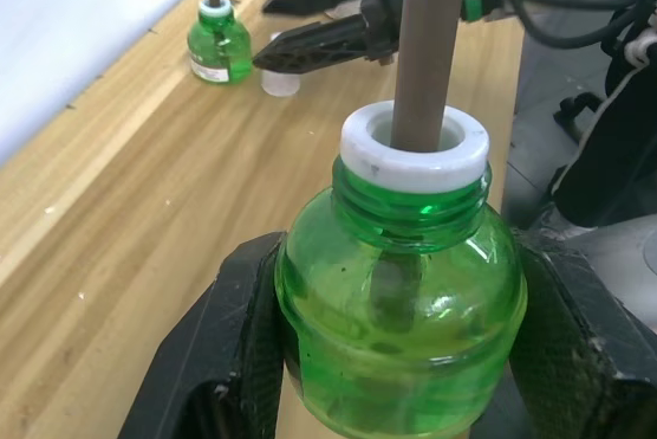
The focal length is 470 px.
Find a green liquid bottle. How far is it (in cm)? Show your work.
Position in the image: (219, 38)
Endpoints: (215, 7), (223, 83)
Size in pixels = sqrt((223 - 215)**2 + (83 - 7)**2) = 76 px
Real size ~ 5.3 cm
Distance from the camera = focal length * real size / size in pixels = 470 * 5.3 / 76 = 32.8 cm
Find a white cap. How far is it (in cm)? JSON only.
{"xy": [444, 170], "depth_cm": 6.0}
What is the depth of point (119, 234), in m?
0.262
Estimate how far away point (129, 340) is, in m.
0.228
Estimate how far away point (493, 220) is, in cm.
7.8
